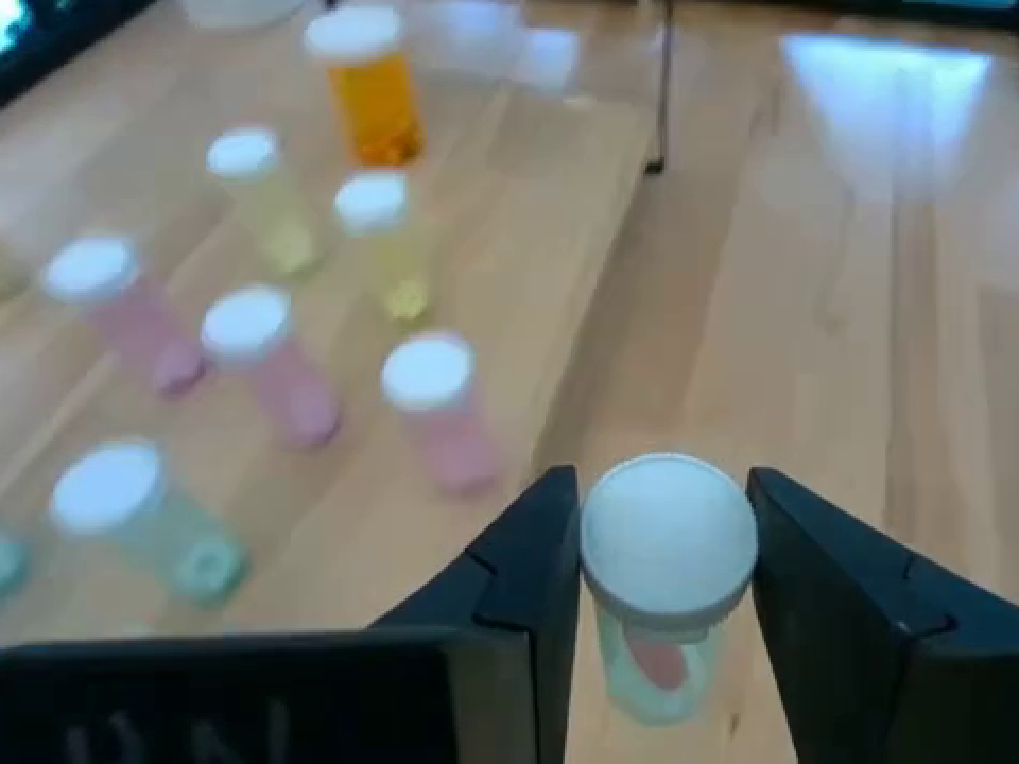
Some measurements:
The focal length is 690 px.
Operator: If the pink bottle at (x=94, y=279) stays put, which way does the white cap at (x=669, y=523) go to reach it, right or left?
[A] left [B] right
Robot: A
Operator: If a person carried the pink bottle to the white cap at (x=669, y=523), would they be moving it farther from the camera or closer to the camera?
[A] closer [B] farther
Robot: A
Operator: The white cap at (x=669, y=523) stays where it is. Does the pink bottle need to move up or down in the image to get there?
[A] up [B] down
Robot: B
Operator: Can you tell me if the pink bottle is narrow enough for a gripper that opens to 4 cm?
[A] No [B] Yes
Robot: B
